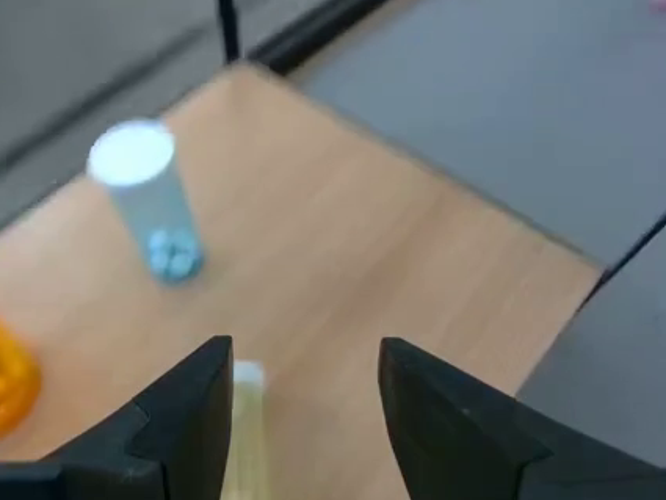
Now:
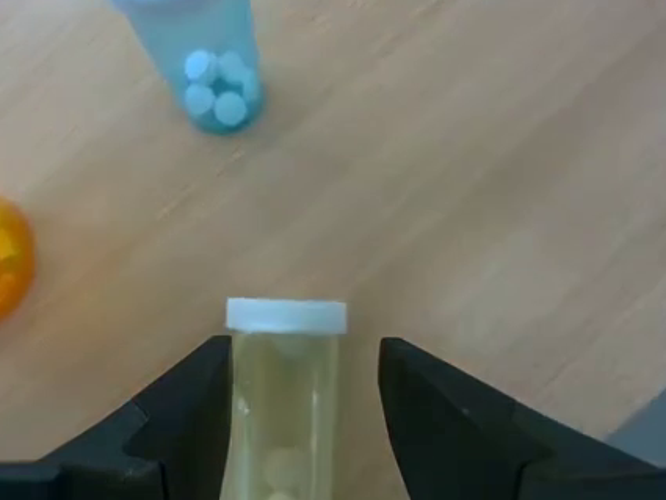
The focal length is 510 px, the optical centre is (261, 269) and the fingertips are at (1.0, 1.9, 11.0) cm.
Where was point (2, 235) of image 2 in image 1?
[16, 366]
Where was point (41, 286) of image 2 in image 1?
[42, 404]
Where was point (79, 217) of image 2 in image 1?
[73, 351]
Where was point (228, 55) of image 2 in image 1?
[178, 231]
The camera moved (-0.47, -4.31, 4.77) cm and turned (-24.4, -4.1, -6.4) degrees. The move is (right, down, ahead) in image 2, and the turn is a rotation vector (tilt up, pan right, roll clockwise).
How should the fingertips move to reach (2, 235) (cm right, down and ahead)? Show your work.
Match in image 1: (16, 366)
Lens distortion: small
Without the rotation = (16, 366) rotated by (24.4, 4.1, 6.4) degrees = (58, 120)
Parallax in y = 120 - 235 = -115 px
Pixels from centre = 120 - 269 = -149 px
Depth = (focal length × move down - pixels from centre × move ahead) / parallax = (510 × (-4.31) - (-149) × 4.77) / (-115) = (-2198.1 - (-710.73)) / (-115) = -1487.37 / (-115) = 12.9 cm
Right of the camera = (x - centre x) × depth / focal length = (2 - 261) × 12.9 / 510 = -6.6 cm
Down from the camera = (y - centre y) × depth / focal length = (235 - 269) × 12.9 / 510 = -0.9 cm
Offset = (right, down, depth) - fingertips = (-6.6, -0.9, 12.9) - (1.0, 1.9, 11.0) = (-7.6, -2.8, 1.9) cm
Between the fingers? no
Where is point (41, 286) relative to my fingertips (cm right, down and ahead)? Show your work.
Match in image 1: (42, 404)
Lens distortion: small
Without the rotation = (42, 404) rotated by (24.4, 4.1, 6.4) degrees = (85, 160)
Parallax in y = 160 - 286 = -126 px
Pixels from centre = 160 - 269 = -109 px
Depth = (focal length × move down - pixels from centre × move ahead) / parallax = (510 × (-4.31) - (-109) × 4.77) / (-126) = (-2198.1 - (-519.93)) / (-126) = -1678.17 / (-126) = 13.3 cm
Right of the camera = (x - centre x) × depth / focal length = (41 - 261) × 13.3 / 510 = -5.7 cm
Down from the camera = (y - centre y) × depth / focal length = (286 - 269) × 13.3 / 510 = 0.4 cm
Offset = (right, down, depth) - fingertips = (-5.7, 0.4, 13.3) - (1.0, 1.9, 11.0) = (-6.7, -1.5, 2.3) cm
Between the fingers? no
